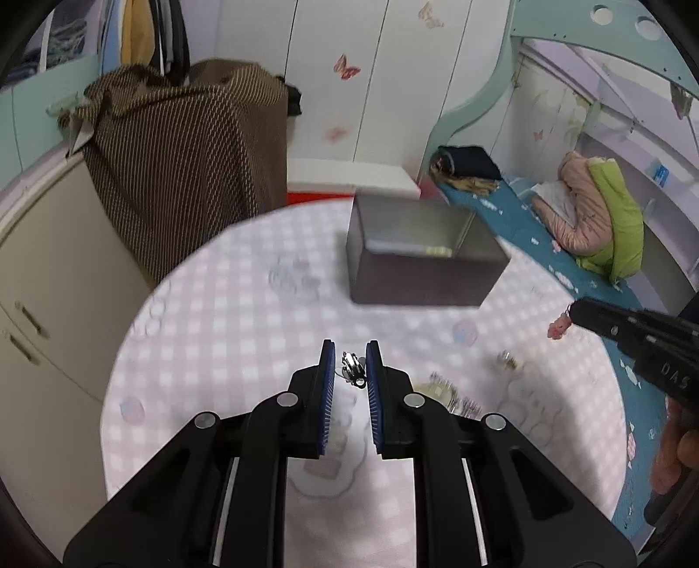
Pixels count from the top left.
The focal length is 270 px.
which farther pixel (435, 131) or pixel (517, 410) = Pixel (435, 131).
distance camera to pixel (131, 320) = 686 mm.
estimated depth of pixel (399, 347) = 220 mm.
depth to pixel (564, 206) = 998 mm.
estimated depth of pixel (258, 323) = 216 mm.
depth of pixel (482, 80) = 976 mm.
line length pixel (564, 206) to pixel (258, 323) = 1462 mm.
direct distance pixel (435, 131)–pixel (517, 410) = 1380 mm.
